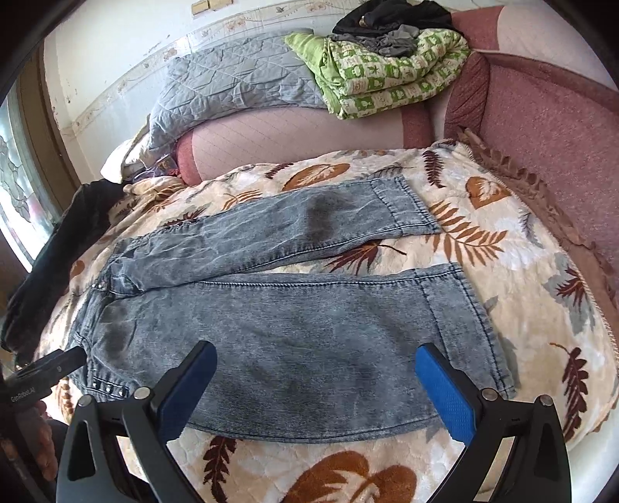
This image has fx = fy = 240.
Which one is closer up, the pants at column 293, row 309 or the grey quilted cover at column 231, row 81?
pants
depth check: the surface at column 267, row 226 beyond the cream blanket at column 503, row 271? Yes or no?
yes
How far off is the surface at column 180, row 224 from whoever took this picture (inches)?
16.6
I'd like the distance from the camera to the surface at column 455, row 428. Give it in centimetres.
6.2
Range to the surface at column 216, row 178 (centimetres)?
62.3
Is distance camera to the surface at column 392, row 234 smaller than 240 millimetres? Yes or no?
no
